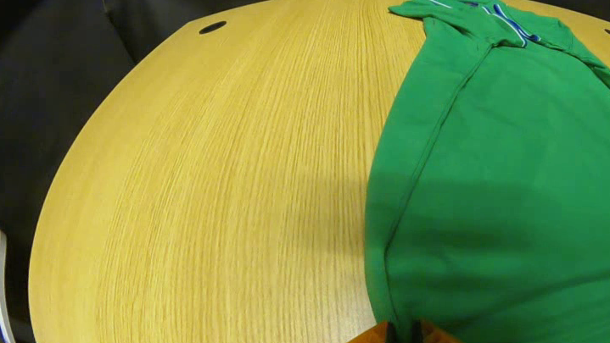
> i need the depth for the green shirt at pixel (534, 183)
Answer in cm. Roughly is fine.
Its depth is about 12 cm.
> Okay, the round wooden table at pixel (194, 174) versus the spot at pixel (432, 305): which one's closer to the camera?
That's the spot at pixel (432, 305).
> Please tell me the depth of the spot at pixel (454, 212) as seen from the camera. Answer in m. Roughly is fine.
The spot at pixel (454, 212) sits about 0.13 m away.
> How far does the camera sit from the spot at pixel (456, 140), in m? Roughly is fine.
Roughly 0.15 m from the viewpoint.
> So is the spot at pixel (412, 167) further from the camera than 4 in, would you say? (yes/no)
yes
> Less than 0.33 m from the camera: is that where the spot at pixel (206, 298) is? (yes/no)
yes
